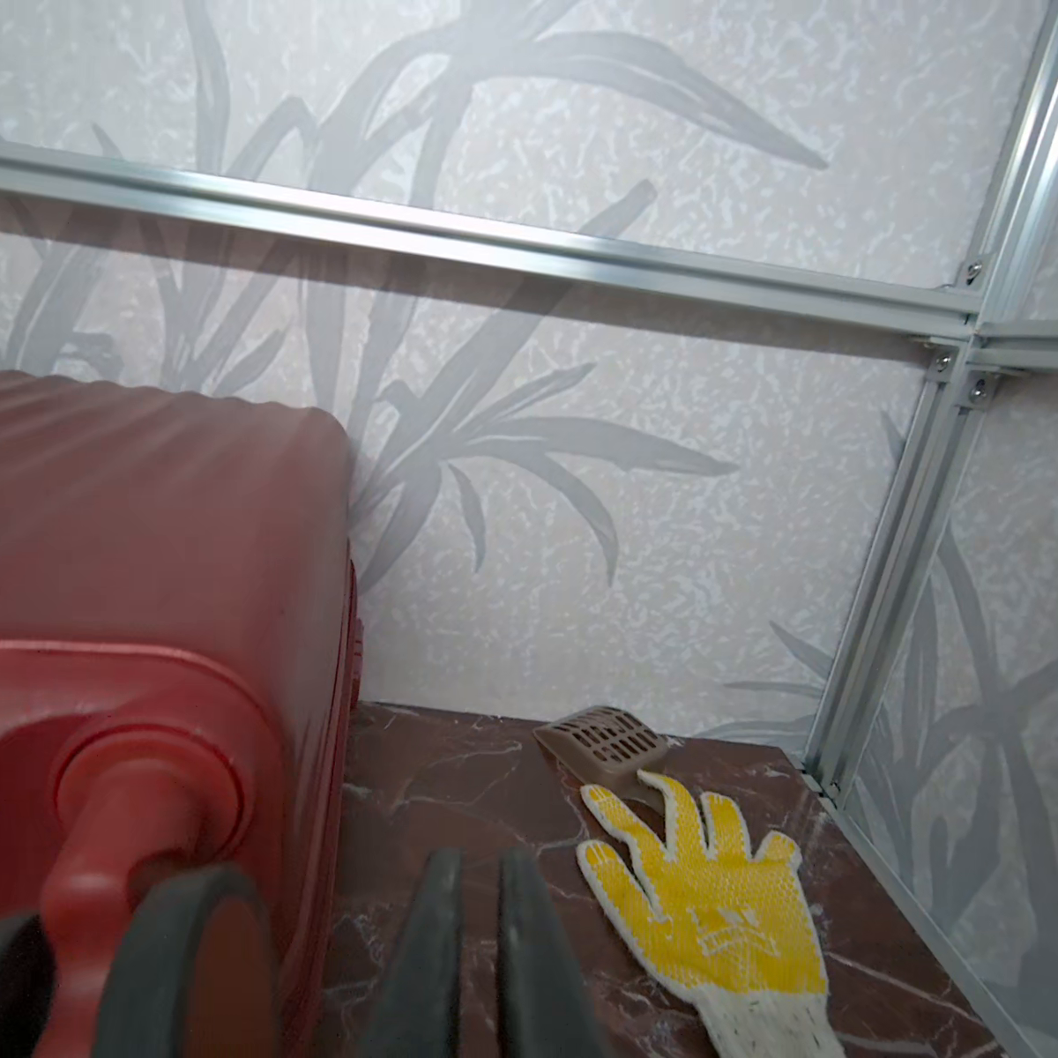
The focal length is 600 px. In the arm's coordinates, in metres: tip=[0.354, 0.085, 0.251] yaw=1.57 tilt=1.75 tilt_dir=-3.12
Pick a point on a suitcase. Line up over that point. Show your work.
Suitcase: pixel (4, 629)
Spot straight below the gripper: (478, 890)
Gap right in the picture ≈ -0.114 m
Gap up in the picture ≈ 0.052 m
Picture right, in the arm's axes = (cos(yaw), sin(yaw)) = (cos(1.57), sin(1.57)) = (0.001, 1.000)
Picture up, in the arm's axes = (-sin(yaw), cos(yaw)) = (-1.000, 0.001)
Move = gap right * picture right + gap up * picture up = -0.114 * (0.001, 1.000) + 0.052 * (-1.000, 0.001) = (-0.052, -0.114) m
Goal = tip + move = (0.354, 0.085) + (-0.052, -0.114) = (0.302, -0.029) m
Distance to move = sqrt((-0.052)^2 + (-0.114)^2) = 0.125 m
Lined up to begin with (within 0.02 m)? 0.125 >= 0.02, so no
